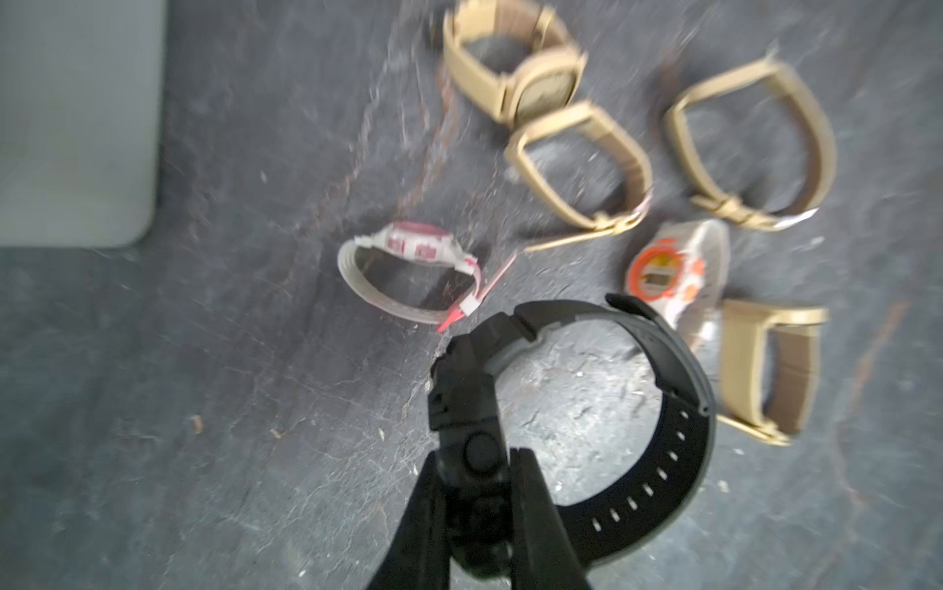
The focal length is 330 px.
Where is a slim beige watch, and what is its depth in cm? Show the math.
Position in the image: (771, 72)
Edge pixels: (728, 71), (784, 228)
Apparent size = √((784 − 728)² + (228 − 71)²) = 167 px
Actual size ≈ 7.5 cm
Depth = focal length × actual size / apparent size = 330 × 7.5 / 167 = 14.8 cm
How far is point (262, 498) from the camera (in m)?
0.168
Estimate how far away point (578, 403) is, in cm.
17.2
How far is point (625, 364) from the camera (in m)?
0.172
